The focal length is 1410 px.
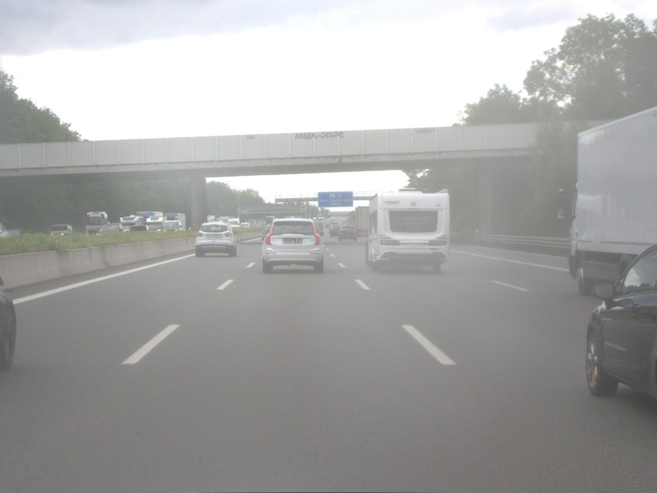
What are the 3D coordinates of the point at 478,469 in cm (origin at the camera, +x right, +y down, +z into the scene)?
(93, 137, 871)

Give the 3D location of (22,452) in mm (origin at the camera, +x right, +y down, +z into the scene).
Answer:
(-2028, 1355, 9299)

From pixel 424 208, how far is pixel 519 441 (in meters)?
33.1

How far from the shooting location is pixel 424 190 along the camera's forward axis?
141ft

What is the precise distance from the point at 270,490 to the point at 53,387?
549cm

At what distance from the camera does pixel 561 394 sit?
41.0 ft

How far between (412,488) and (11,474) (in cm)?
242

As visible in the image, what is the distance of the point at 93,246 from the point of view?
1736 inches

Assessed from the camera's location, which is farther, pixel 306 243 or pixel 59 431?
pixel 306 243

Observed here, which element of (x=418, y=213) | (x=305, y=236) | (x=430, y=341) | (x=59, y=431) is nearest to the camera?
(x=59, y=431)

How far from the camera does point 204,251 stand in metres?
69.8

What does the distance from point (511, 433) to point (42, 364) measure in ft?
21.3

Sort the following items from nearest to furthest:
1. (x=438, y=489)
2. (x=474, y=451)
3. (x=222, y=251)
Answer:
1. (x=438, y=489)
2. (x=474, y=451)
3. (x=222, y=251)

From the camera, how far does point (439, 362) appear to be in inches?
603

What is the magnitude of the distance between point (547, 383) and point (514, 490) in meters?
5.42

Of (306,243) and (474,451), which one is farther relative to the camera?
(306,243)

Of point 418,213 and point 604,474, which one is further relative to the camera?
point 418,213

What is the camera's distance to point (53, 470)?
862 cm

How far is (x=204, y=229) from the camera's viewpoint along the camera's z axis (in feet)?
215

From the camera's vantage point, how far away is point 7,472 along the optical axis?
338 inches

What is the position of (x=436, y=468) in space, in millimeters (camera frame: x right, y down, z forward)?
(672, 1370, 8748)

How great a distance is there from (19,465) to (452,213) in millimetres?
34619

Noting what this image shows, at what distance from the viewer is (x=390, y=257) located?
140ft
